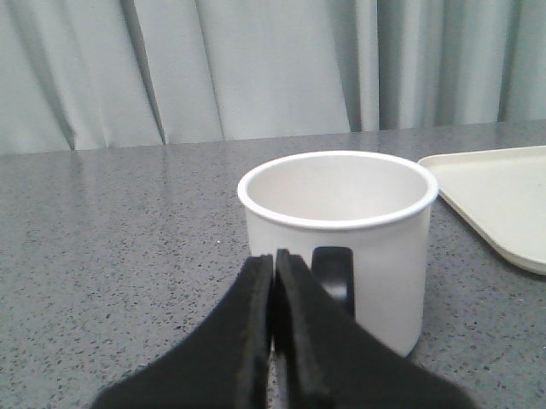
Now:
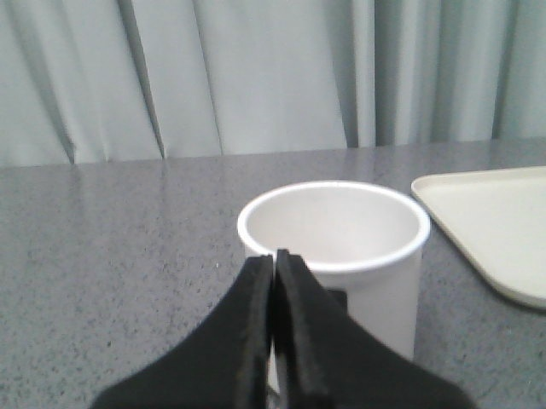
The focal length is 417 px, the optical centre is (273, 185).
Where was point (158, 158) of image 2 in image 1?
[159, 143]
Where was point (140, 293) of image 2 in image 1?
[140, 268]
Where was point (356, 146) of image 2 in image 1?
[359, 131]
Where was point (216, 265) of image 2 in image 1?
[217, 242]
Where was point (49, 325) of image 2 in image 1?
[47, 300]
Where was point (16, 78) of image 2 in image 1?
[15, 64]
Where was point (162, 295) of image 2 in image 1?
[163, 270]
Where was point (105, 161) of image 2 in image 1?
[105, 147]
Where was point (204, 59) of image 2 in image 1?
[204, 42]
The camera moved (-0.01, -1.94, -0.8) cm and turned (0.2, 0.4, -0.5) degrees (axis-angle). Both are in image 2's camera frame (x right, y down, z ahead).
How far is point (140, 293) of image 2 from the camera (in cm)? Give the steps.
In image 1: (140, 268)
Lens distortion: small
Without the rotation = (140, 268) rotated by (-0.2, -0.4, 0.5) degrees = (136, 269)
Parallax in y = 269 - 293 = -24 px
Pixels from centre = 269 - 185 = 84 px
Depth = (focal length × move down - pixels from centre × move ahead) / parallax = (417 × (-1.94) - 84 × (-0.8)) / (-24) = (-808.98 - (-67.2)) / (-24) = -741.78 / (-24) = 30.9 cm
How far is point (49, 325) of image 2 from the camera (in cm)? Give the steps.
In image 1: (47, 300)
Lens distortion: small
Without the rotation = (47, 300) rotated by (-0.2, -0.4, 0.5) degrees = (42, 300)
Parallax in y = 300 - 325 = -25 px
Pixels from centre = 300 - 185 = 115 px
Depth = (focal length × move down - pixels from centre × move ahead) / parallax = (417 × (-1.94) - 115 × (-0.8)) / (-25) = (-808.98 - (-92)) / (-25) = -716.98 / (-25) = 28.7 cm
